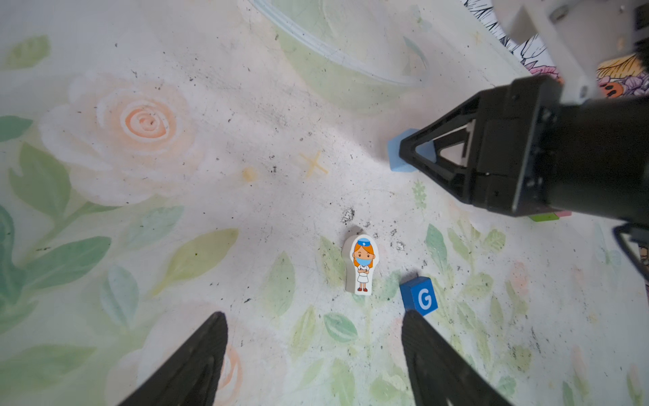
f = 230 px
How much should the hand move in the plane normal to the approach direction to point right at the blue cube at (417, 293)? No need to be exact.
0.10 m to the right, then 0.09 m down
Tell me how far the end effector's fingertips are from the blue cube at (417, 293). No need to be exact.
0.17 m
